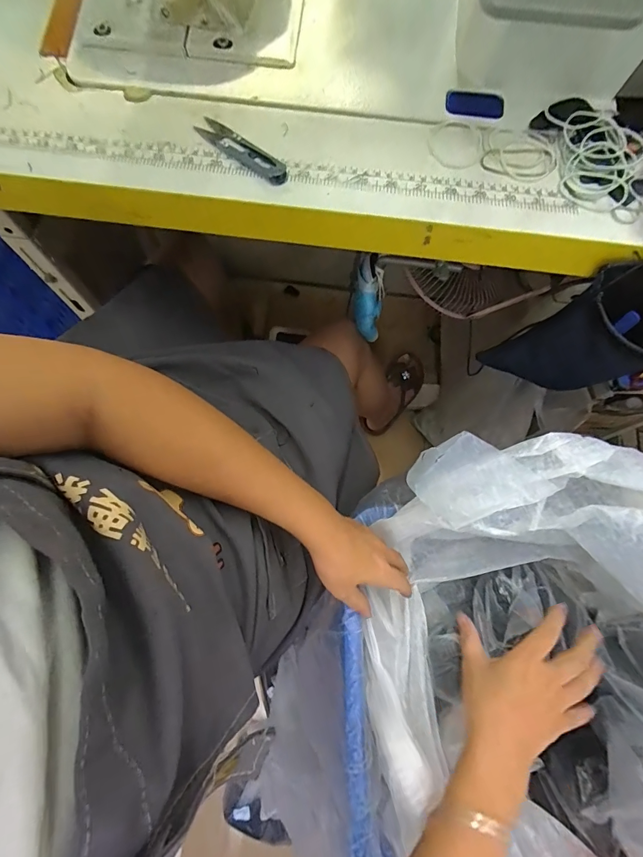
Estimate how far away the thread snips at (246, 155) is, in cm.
33.3
